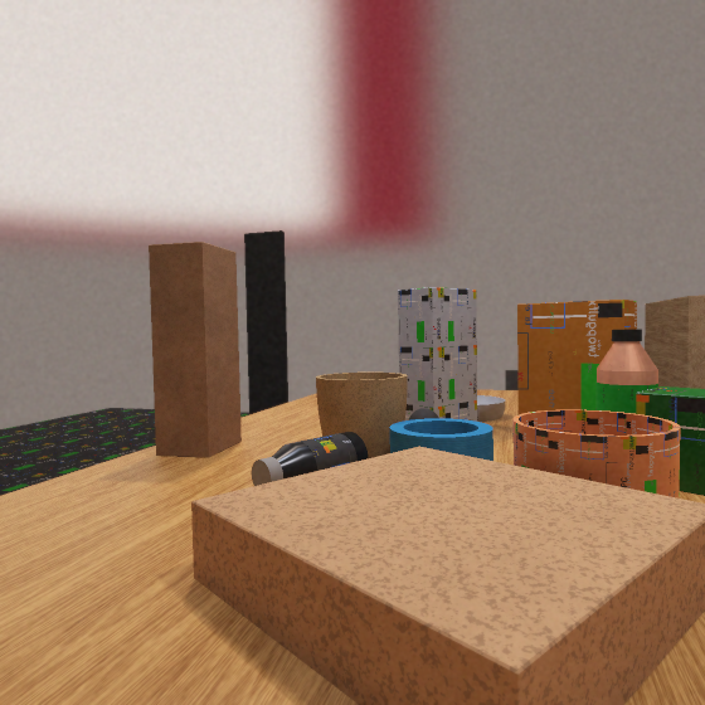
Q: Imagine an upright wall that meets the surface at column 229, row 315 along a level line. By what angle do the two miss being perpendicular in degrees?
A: 90 degrees.
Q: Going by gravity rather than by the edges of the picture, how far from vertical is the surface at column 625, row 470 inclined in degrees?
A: 0 degrees.
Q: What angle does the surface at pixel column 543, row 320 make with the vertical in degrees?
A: 0 degrees.
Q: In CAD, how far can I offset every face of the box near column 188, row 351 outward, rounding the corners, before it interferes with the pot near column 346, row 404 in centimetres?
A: 13 cm.
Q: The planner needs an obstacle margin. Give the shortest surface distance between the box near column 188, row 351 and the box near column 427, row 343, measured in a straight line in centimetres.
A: 23 cm.
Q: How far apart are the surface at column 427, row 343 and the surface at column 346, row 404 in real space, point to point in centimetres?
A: 20 cm.
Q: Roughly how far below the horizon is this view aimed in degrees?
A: 3 degrees.
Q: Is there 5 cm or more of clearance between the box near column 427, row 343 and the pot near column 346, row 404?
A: Yes.
